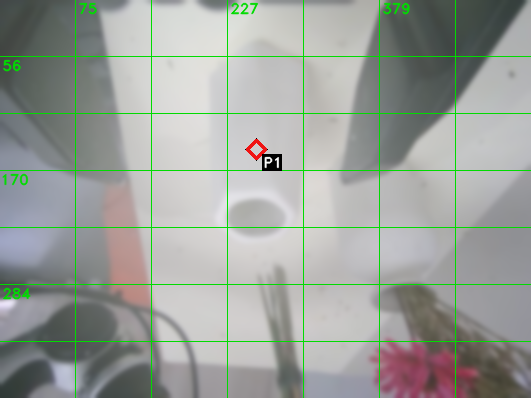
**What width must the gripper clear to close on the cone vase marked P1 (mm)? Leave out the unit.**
54

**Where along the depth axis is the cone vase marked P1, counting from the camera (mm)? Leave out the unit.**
164

